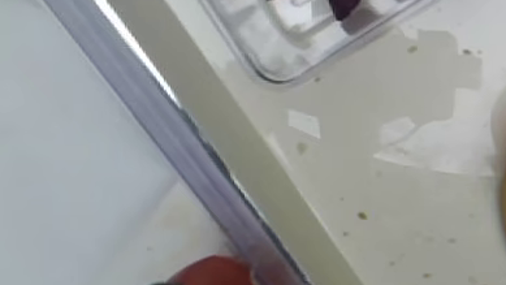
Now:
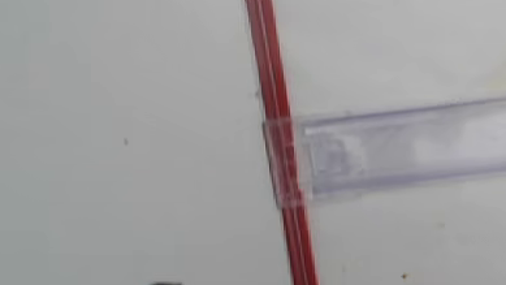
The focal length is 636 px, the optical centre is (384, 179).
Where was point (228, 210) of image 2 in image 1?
out of view
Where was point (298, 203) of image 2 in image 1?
out of view
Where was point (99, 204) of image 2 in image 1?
out of view
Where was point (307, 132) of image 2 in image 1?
out of view
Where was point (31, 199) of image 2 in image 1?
out of view
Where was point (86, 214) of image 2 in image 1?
out of view
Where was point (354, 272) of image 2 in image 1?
out of view
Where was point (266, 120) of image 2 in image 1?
out of view
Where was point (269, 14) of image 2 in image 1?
out of view
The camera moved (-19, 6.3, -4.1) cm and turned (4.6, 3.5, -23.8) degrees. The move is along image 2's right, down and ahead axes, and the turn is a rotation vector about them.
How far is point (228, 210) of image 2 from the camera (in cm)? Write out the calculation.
In image 1: out of view, so can't triangulate
Estimated depth ~ 28.2 cm
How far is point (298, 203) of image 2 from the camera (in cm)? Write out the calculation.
In image 1: out of view, so can't triangulate
Estimated depth ~ 28.1 cm
